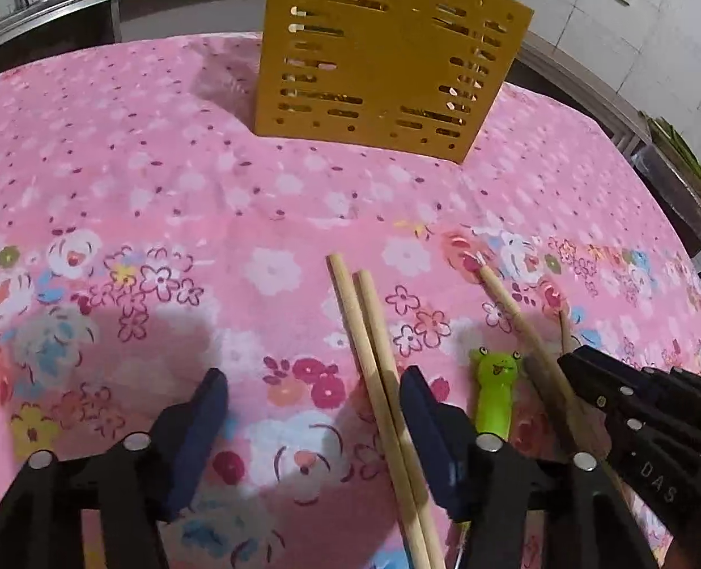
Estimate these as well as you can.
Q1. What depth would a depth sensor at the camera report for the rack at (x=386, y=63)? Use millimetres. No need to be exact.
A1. 172 millimeters

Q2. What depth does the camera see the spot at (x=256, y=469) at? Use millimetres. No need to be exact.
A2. 106 millimeters

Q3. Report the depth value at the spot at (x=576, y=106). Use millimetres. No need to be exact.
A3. 786 millimeters

